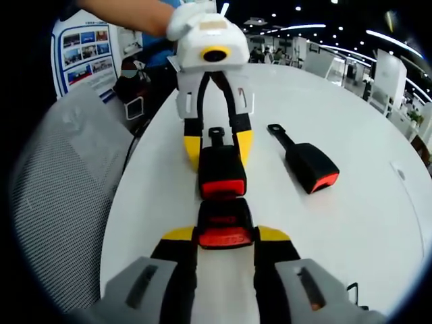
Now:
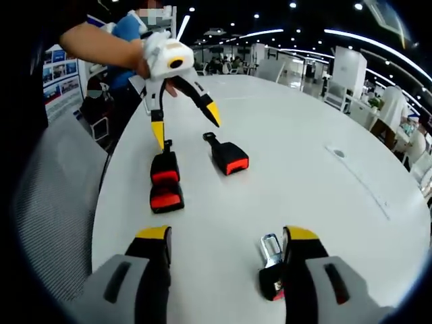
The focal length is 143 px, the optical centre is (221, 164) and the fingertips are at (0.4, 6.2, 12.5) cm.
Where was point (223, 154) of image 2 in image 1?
[307, 162]
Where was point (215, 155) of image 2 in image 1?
[292, 160]
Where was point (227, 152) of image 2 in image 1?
[310, 160]
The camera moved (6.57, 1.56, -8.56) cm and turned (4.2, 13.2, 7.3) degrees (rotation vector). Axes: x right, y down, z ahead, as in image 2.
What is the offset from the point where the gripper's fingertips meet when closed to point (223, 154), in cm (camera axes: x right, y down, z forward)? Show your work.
In image 1: (307, 162)
Lens distortion: too large to triangulate
Estimated depth: about 25.6 cm
Right of the camera = (x - centre x) * depth / focal length = (223 - 221) * 25.6 / 143 = 0.4 cm
Down from the camera = (y - centre y) * depth / focal length = (154 - 164) * 25.6 / 143 = -1.8 cm
From the fingertips = (right, down, depth) - fingertips = (0.4, -1.8, 25.6) - (0.4, 6.2, 12.5) = (0.0, -8.0, 13.1) cm
Would closing now pinch that exact spot? no
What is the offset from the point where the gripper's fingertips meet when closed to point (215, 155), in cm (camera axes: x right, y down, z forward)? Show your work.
In image 1: (292, 160)
Lens distortion: too large to triangulate
Estimated depth: about 27.4 cm
Right of the camera = (x - centre x) * depth / focal length = (215 - 221) * 27.4 / 143 = -1.1 cm
Down from the camera = (y - centre y) * depth / focal length = (155 - 164) * 27.4 / 143 = -1.7 cm
From the fingertips = (right, down, depth) - fingertips = (-1.1, -1.7, 27.4) - (0.4, 6.2, 12.5) = (-1.5, -7.9, 14.9) cm
Would closing now pinch that exact spot? no
